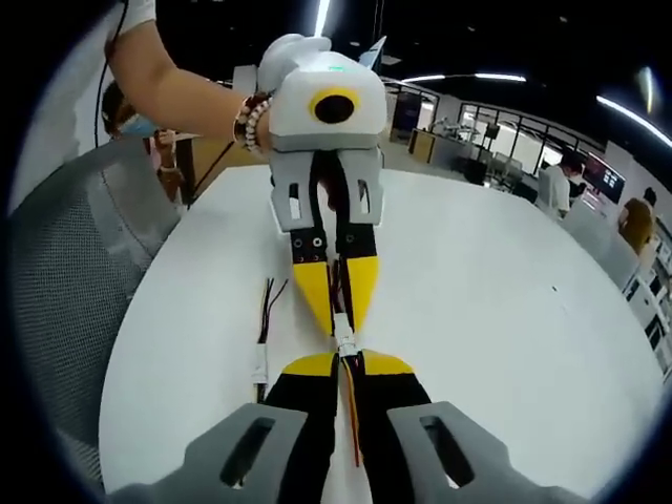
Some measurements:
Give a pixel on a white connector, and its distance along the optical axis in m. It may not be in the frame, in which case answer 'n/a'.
(344, 341), 0.13 m
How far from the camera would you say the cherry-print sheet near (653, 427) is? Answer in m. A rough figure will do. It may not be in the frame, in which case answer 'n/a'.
n/a
